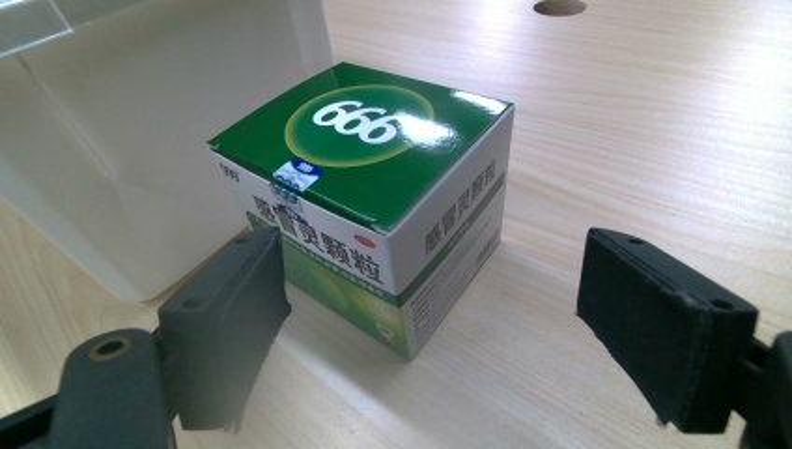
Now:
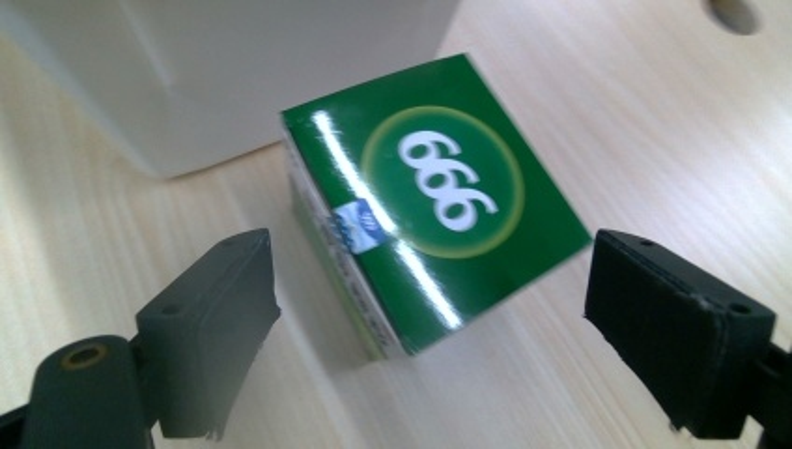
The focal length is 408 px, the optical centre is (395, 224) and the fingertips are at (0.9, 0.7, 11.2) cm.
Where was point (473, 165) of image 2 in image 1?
[379, 105]
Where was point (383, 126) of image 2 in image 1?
[294, 115]
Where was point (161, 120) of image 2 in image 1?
[120, 219]
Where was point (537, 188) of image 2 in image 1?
[438, 95]
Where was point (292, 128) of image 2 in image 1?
[220, 146]
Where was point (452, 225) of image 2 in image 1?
[379, 140]
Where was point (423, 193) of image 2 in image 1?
[344, 134]
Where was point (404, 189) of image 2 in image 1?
[328, 139]
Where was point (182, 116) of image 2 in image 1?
[138, 212]
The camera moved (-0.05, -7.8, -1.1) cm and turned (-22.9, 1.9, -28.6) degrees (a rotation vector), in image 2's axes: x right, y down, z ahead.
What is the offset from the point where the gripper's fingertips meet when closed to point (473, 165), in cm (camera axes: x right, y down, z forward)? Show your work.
Match in image 1: (379, 105)
Lens distortion: small
Corrected for the turn = (379, 105) rotated by (22.9, -1.9, 28.6) degrees = (480, -94)
Parallax in y = -94 - 165 = -259 px
Pixels from centre = -94 - 224 = -318 px
Depth = (focal length * move down - pixels from centre * move ahead) / parallax = (408 * (-7.8) - (-318) * (-1.1)) / (-259) = (-3182.4 - 349.8) / (-259) = -3532.2 / (-259) = 13.6 cm
Right of the camera = (x - centre x) * depth / focal length = (473 - 395) * 13.6 / 408 = 2.6 cm
Down from the camera = (y - centre y) * depth / focal length = (165 - 224) * 13.6 / 408 = -2.0 cm
From the fingertips = (right, down, depth) - fingertips = (2.6, -2.0, 13.6) - (0.9, 0.7, 11.2) = (1.7, -2.7, 2.4) cm
Would the fingertips close on that exact spot? no
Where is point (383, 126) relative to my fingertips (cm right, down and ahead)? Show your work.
Match in image 1: (294, 115)
Lens distortion: small
Corrected for the turn = (294, 115) rotated by (22.9, -1.9, 28.6) degrees = (382, -141)
Parallax in y = -141 - 126 = -267 px
Pixels from centre = -141 - 224 = -365 px
Depth = (focal length * move down - pixels from centre * move ahead) / parallax = (408 * (-7.8) - (-365) * (-1.1)) / (-267) = (-3182.4 - 401.5) / (-267) = -3583.9 / (-267) = 13.4 cm
Right of the camera = (x - centre x) * depth / focal length = (383 - 395) * 13.4 / 408 = -0.4 cm
Down from the camera = (y - centre y) * depth / focal length = (126 - 224) * 13.4 / 408 = -3.2 cm
From the fingertips = (right, down, depth) - fingertips = (-0.4, -3.2, 13.4) - (0.9, 0.7, 11.2) = (-1.3, -3.9, 2.2) cm
Would the fingertips close on that exact spot? no
